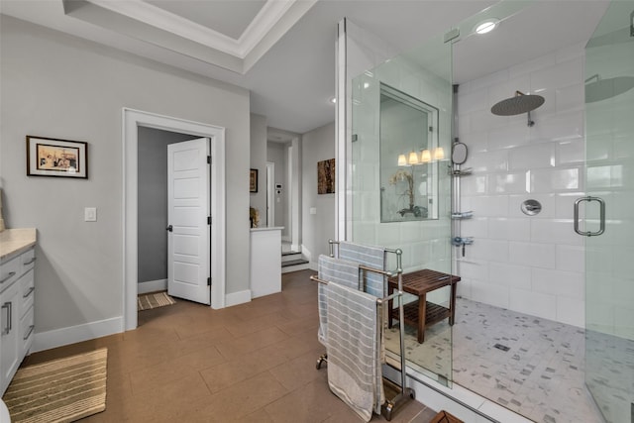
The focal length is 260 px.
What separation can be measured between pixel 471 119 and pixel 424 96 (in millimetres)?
1610

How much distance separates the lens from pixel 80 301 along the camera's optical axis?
2.33 metres

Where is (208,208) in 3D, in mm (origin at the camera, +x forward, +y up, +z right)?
(3148, 35, -1295)

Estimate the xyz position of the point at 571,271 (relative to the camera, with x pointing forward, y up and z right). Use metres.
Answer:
(2.56, -0.59, 2.47)

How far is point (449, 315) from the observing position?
7.48ft

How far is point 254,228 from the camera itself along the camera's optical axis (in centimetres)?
361

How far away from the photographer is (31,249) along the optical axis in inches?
81.0

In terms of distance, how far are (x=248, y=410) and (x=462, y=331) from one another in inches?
76.3

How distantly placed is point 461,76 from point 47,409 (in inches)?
182

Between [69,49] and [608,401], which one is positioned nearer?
[608,401]

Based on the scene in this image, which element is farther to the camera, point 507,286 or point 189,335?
point 507,286

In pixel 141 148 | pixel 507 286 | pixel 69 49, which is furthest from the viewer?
pixel 141 148

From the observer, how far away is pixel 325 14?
6.56 ft

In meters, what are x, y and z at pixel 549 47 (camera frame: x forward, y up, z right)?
(2.56, 1.60, 2.26)

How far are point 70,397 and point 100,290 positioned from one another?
101 centimetres

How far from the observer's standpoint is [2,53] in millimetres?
2045

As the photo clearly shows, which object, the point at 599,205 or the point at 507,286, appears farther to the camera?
the point at 507,286

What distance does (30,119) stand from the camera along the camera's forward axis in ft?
7.01

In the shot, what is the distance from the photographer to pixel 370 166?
2.20m

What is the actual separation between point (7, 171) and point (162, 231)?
1916mm

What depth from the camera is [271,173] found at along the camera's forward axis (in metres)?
6.20

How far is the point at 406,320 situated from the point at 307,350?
84cm

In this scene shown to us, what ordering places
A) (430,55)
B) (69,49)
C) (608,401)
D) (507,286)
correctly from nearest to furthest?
(608,401) → (430,55) → (69,49) → (507,286)
